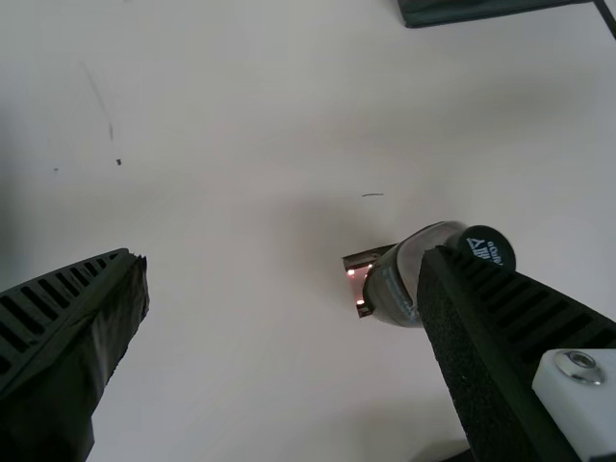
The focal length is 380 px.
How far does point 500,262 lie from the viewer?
0.703ft

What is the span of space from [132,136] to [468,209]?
1.183ft

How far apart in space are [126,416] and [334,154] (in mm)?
311

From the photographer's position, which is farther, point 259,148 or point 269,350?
point 259,148

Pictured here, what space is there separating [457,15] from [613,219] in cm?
30.0

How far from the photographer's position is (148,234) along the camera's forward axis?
0.357 metres

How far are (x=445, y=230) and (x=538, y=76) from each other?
0.354m

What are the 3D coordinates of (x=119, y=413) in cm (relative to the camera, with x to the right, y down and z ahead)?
(-15.9, 15.9, 31.3)

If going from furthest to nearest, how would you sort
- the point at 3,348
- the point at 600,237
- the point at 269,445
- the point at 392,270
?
the point at 600,237 > the point at 269,445 > the point at 392,270 > the point at 3,348

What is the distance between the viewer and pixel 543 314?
0.080m

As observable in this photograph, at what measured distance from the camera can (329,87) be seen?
1.394 ft

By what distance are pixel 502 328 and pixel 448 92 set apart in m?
0.423

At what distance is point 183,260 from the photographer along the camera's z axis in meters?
0.354

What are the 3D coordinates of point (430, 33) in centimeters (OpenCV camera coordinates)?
(15.2, -23.9, 46.3)

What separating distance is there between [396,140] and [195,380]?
0.316 meters

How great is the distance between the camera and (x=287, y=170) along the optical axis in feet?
1.284

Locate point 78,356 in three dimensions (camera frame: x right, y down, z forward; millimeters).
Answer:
(-47, 27, 76)

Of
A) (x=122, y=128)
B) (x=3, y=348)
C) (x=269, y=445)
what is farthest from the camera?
(x=122, y=128)

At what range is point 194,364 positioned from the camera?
1.085ft

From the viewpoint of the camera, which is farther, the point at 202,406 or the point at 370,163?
the point at 370,163

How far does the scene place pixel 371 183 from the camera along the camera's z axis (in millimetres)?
399

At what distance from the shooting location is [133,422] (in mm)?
313
